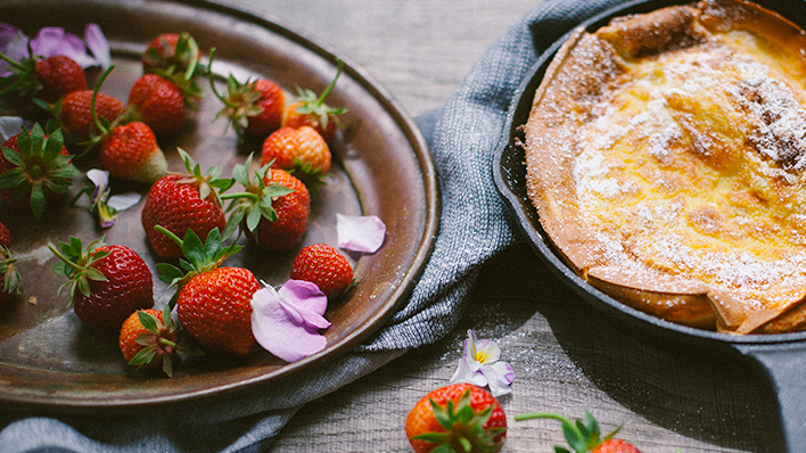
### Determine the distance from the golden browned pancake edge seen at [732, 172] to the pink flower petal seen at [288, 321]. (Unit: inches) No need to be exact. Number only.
9

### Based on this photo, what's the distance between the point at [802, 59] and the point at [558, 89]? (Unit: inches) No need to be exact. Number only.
5

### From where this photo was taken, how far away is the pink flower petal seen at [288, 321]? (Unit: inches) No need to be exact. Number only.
19

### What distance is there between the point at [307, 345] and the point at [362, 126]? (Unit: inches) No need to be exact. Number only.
6

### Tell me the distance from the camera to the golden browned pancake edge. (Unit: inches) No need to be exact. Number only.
21

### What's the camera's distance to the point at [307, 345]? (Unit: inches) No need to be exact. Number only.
19

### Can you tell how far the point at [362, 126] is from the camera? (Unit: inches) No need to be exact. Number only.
23

